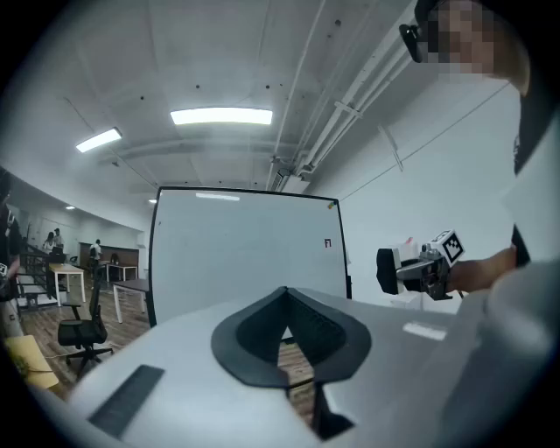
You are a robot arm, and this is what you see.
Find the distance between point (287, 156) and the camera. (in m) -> 2.778
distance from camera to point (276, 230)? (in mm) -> 771
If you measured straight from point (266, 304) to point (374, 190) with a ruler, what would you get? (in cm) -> 182.4
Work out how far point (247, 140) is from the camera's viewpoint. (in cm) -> 237.9
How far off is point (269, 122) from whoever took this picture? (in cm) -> 138.3
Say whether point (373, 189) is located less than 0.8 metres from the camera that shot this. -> No.
